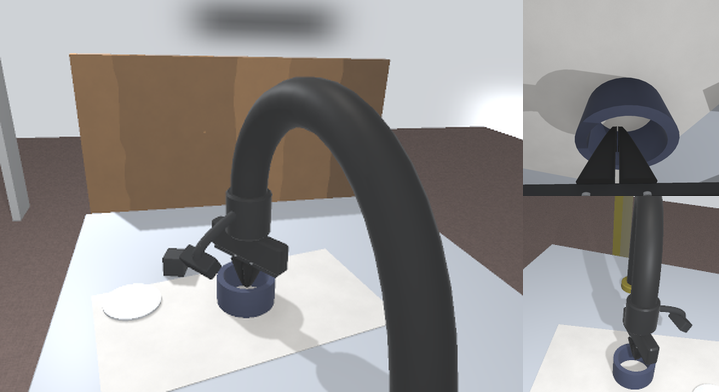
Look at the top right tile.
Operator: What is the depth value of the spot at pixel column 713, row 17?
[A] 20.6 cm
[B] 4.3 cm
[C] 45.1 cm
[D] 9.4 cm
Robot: [D] 9.4 cm
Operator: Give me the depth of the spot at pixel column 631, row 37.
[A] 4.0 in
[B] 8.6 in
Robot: [A] 4.0 in
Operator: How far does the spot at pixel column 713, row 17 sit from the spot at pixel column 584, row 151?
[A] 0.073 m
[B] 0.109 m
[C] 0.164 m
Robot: [C] 0.164 m
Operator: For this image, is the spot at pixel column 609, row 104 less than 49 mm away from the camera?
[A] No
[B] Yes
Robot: [A] No
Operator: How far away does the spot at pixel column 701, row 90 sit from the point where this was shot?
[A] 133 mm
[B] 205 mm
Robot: [A] 133 mm
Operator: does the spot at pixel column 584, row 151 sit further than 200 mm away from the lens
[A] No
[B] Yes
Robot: [A] No
